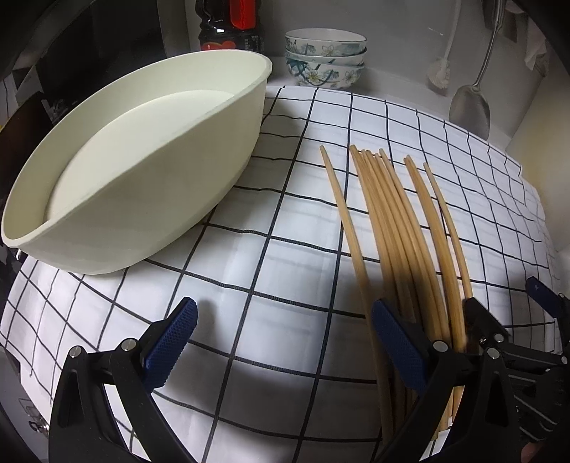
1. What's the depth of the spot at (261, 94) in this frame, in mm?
Approximately 117 millimeters.
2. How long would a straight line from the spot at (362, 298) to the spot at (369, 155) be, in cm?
Just about 13.9 centimeters.
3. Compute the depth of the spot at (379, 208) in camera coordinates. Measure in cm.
About 15.6 centimeters from the camera.
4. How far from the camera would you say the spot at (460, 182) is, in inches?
I'd say 7.4 inches.
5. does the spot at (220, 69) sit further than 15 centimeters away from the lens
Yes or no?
Yes.
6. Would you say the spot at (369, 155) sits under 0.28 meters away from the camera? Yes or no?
Yes.
